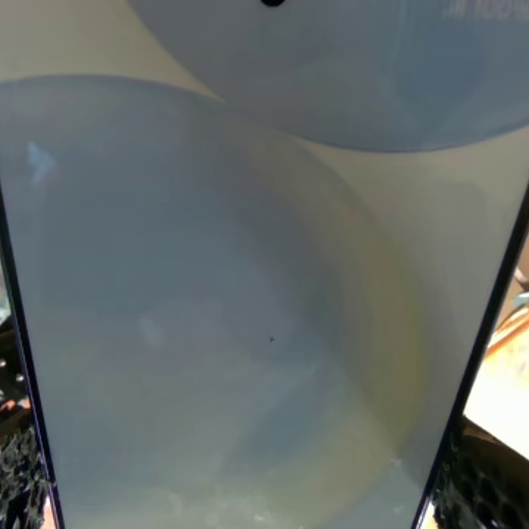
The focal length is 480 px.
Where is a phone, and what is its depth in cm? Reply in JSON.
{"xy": [269, 159], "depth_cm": 6.7}
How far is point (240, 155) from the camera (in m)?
0.07
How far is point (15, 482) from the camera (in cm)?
7.7
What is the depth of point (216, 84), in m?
0.06
